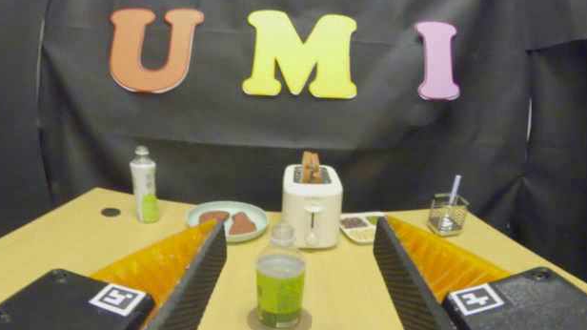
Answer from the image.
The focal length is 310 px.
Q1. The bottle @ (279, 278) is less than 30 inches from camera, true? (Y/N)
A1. Y

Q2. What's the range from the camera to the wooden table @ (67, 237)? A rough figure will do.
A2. ~21 inches

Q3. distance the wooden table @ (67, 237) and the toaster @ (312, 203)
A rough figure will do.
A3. ~22 inches

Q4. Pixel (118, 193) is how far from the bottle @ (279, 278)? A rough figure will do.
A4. ~28 inches

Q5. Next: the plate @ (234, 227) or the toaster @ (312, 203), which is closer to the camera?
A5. The toaster

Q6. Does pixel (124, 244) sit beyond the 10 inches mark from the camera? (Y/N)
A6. Y

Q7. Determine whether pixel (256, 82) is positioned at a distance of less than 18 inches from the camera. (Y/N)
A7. N

